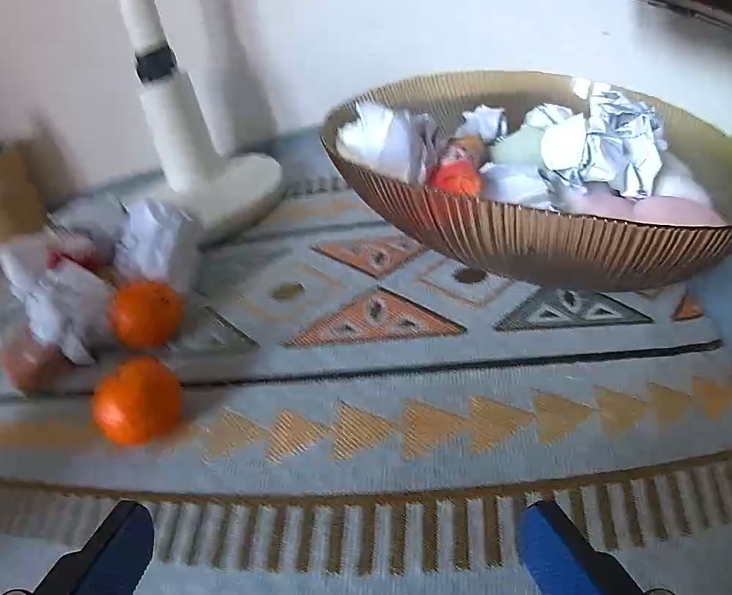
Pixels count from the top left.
What depth would a depth sensor at the camera report for the point at x=133, y=494 (centimeters)? A rough figure will do. Digits only.
16

The point at x=367, y=356 from the point at x=301, y=360, distance (centimeters)? A rough figure will do. Digits only.
3

How far away from the viewer does the point at x=225, y=484 sit (centimeters)? A rough figure will do. Digits only.
16

